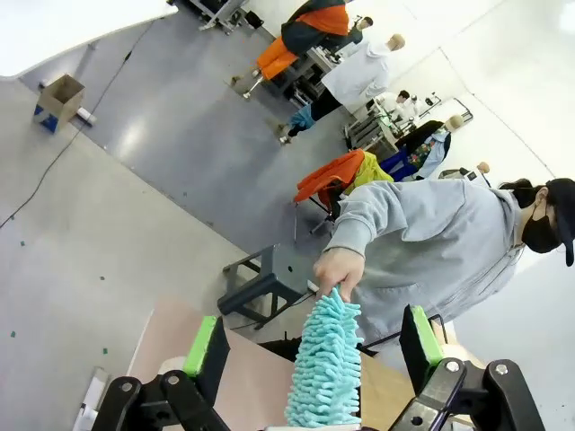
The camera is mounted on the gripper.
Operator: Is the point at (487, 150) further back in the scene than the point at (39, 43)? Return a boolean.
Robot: true
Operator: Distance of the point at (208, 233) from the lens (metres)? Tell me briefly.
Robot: Approximately 2.05 metres.
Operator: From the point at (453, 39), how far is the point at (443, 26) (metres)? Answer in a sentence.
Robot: They're about 0.36 metres apart.
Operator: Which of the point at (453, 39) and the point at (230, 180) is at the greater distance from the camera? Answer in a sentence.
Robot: The point at (453, 39) is more distant.
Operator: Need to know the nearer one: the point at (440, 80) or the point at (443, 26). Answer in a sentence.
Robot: The nearer one is the point at (443, 26).
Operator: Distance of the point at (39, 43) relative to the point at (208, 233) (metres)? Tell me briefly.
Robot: Somewhere around 1.56 metres.
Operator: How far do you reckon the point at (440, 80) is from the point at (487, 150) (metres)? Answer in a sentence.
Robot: It's about 2.35 metres.
